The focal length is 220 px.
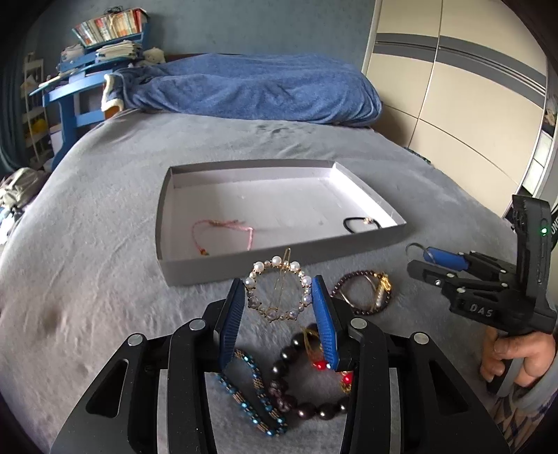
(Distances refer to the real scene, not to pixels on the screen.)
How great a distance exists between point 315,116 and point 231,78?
44.3cm

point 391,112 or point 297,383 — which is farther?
point 391,112

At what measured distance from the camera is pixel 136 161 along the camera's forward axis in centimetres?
36.1

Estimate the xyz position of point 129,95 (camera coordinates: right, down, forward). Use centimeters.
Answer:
(-64.5, -58.4, 62.0)

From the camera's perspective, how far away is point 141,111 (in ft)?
2.21

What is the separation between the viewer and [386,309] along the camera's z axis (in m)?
0.19

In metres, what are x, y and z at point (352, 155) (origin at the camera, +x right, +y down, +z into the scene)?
(0.213, -0.220, 0.575)

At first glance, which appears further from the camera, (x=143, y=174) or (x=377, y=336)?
(x=143, y=174)

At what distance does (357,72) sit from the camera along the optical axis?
906 mm

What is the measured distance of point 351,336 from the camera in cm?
7.0

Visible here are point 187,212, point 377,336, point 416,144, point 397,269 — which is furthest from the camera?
point 416,144

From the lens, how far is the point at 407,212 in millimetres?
361

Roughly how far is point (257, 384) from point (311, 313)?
7.9 cm

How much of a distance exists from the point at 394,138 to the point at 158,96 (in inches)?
65.63

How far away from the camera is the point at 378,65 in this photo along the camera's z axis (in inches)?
54.55

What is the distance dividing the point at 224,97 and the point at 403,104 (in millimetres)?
1387

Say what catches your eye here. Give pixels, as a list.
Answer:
- black hair tie (361, 224)
- dark purple bead bracelet (363, 293)
- large dark wooden bead bracelet (296, 388)
- pink cord bracelet (223, 232)

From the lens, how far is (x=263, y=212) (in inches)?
11.10
